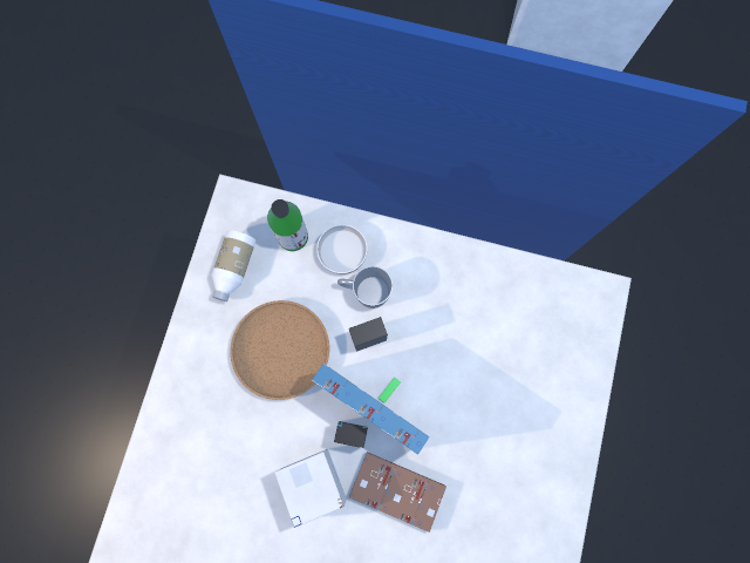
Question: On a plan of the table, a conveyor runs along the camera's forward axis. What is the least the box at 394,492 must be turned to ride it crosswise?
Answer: 22°

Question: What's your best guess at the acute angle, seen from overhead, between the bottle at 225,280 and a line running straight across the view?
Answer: 74°

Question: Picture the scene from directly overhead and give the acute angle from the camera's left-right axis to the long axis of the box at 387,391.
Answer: 52°

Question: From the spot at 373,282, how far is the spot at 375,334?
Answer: 146 mm

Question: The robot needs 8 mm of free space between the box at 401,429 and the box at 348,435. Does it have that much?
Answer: yes

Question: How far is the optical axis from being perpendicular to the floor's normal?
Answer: 78°

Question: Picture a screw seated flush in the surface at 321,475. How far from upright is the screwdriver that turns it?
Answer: 0°

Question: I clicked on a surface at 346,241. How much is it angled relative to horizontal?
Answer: 0°

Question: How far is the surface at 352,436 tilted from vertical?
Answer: 90°

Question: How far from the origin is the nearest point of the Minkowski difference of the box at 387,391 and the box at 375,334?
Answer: 70 mm

